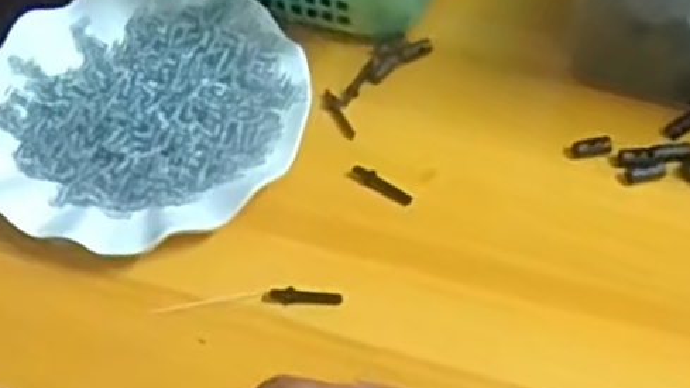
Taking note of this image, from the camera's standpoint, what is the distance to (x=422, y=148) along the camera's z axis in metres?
0.538

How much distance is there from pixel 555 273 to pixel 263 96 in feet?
0.573

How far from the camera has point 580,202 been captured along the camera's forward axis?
52.1 centimetres

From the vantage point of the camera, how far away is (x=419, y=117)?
55.2 cm

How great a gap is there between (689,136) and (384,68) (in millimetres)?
164

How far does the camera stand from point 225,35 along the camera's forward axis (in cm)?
55.8

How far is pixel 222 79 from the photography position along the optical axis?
1.758ft

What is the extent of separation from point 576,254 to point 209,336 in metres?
0.188

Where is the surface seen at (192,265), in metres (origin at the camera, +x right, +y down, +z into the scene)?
(-0.076, 0.036, 0.492)

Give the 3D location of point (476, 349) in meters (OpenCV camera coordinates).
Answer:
(0.065, 0.077, 0.497)

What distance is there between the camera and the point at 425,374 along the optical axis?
19.43 inches

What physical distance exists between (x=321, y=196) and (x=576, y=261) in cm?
13.2

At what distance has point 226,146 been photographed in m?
0.511

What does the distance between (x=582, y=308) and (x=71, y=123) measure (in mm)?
277

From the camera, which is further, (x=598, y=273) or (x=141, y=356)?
(x=598, y=273)

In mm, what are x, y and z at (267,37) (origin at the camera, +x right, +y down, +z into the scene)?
(-43, -86, 554)

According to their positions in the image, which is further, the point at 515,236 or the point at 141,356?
the point at 515,236

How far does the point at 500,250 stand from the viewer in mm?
512

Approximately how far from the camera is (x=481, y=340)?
499 millimetres

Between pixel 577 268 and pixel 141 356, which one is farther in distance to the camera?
pixel 577 268
